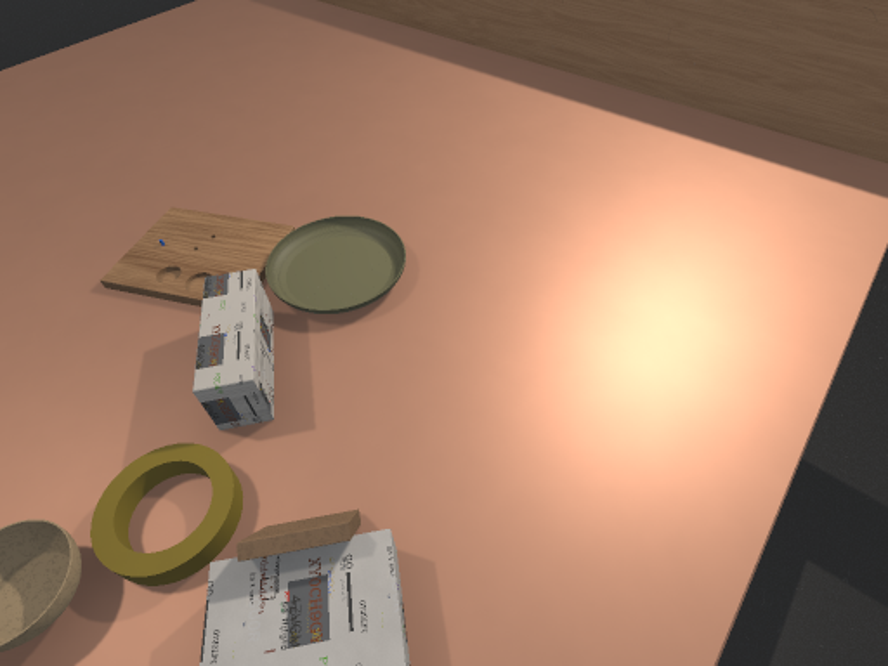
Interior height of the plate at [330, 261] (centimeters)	1.8
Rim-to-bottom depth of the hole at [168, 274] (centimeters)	0.7
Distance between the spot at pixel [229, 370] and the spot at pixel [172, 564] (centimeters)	15.5
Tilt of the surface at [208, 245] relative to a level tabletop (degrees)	0
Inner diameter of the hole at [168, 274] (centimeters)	2.8
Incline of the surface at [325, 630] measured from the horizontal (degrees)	0
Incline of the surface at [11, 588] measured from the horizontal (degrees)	0
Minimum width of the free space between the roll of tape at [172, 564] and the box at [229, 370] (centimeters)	2.7
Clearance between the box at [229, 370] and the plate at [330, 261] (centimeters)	1.0
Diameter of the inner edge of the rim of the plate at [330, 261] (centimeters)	15.8
